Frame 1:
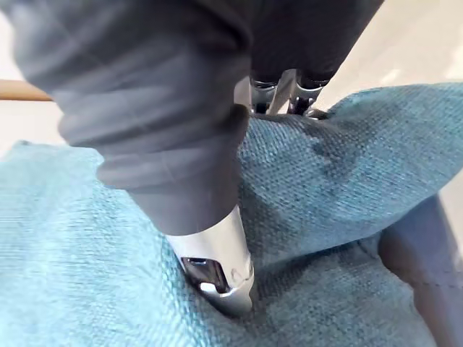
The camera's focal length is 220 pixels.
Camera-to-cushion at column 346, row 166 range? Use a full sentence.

The camera is separated from the cushion at column 346, row 166 by 0.08 m.

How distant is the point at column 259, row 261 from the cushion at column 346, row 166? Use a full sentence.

The estimated distance from the point at column 259, row 261 to the cushion at column 346, row 166 is 0.05 m.

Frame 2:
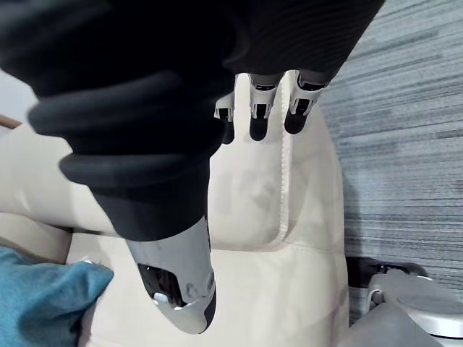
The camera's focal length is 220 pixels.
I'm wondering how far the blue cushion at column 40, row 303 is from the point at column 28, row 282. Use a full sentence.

A straight line from the point at column 28, row 282 to the blue cushion at column 40, row 303 would be 0.05 m long.

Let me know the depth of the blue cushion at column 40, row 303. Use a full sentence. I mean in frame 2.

The z-distance from the camera to the blue cushion at column 40, row 303 is 0.40 m.

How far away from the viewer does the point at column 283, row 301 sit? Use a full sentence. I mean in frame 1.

Along the camera's viewing axis, the point at column 283, row 301 is 0.08 m out.

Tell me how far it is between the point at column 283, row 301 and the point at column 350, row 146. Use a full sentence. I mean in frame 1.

The direct distance between the point at column 283, row 301 and the point at column 350, row 146 works out to 0.07 m.

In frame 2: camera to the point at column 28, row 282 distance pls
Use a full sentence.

The z-distance from the camera to the point at column 28, row 282 is 0.41 m.

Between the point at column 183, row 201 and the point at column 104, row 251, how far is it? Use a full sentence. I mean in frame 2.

The point at column 104, row 251 and the point at column 183, row 201 sit about 0.55 m from each other.

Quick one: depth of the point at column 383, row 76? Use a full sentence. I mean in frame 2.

The point at column 383, row 76 lies at roughly 0.61 m from the camera.

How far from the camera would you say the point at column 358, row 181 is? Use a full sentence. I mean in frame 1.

The depth of the point at column 358, row 181 is 0.08 m.

